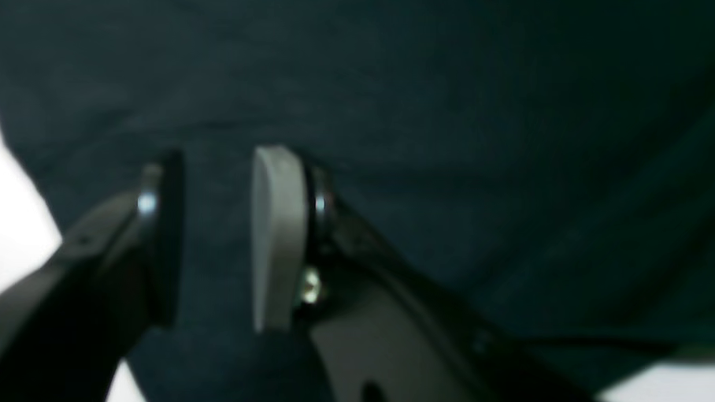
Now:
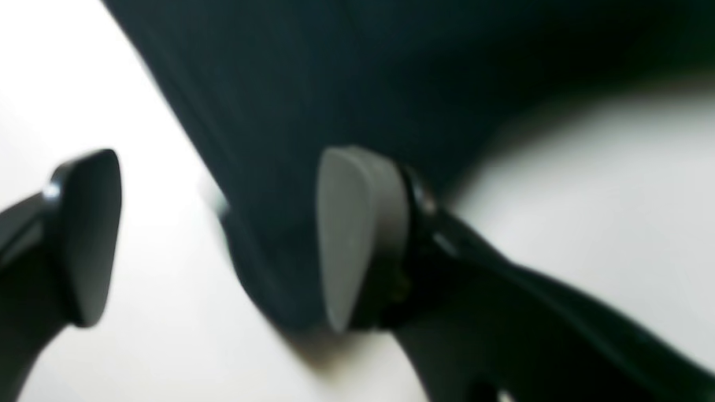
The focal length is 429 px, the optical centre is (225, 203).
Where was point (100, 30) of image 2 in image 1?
out of view
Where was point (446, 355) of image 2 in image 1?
on the gripper
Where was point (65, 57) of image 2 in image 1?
out of view
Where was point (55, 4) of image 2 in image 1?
out of view
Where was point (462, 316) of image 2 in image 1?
on the gripper
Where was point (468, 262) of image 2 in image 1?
on the gripper
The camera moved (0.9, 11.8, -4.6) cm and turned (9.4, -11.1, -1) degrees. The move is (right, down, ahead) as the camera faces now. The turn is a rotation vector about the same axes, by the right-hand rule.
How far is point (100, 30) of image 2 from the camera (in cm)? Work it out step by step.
Same point in image 1: out of view, so can't triangulate
Depth by eye ≈ 29.8 cm
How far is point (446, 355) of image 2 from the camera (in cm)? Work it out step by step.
Same point in image 1: it moves with the camera, so can't triangulate
Depth by eye ≈ 7.6 cm
